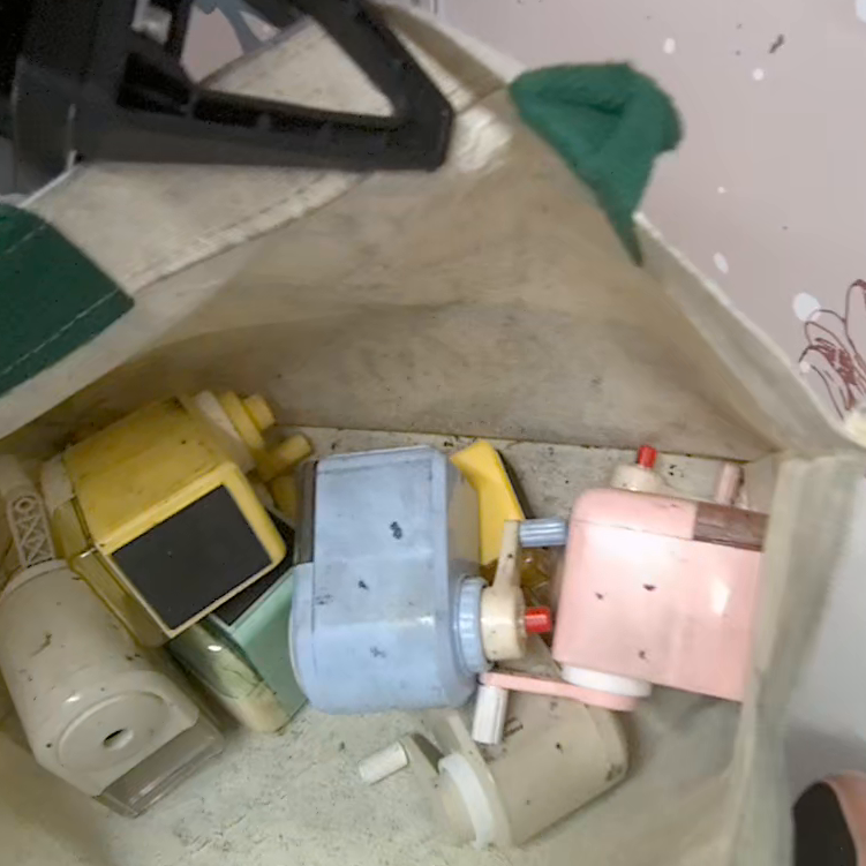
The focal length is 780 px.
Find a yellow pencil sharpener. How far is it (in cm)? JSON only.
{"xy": [166, 492], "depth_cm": 26.1}
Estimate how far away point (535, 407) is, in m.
0.350
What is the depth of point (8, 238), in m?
0.151
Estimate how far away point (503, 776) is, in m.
0.296
